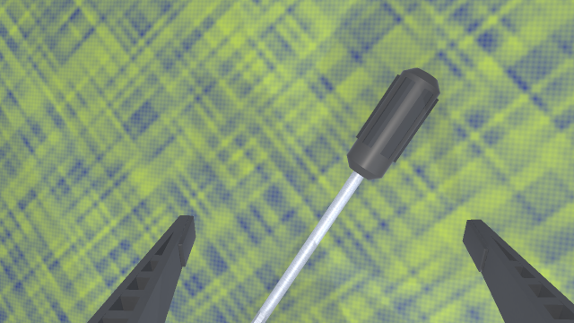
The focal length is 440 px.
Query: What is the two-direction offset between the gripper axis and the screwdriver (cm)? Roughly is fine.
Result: right: 1 cm, up: 2 cm
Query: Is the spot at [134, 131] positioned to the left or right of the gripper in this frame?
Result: left
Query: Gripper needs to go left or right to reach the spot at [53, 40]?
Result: left
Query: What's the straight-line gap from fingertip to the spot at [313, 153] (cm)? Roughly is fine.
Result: approx. 3 cm
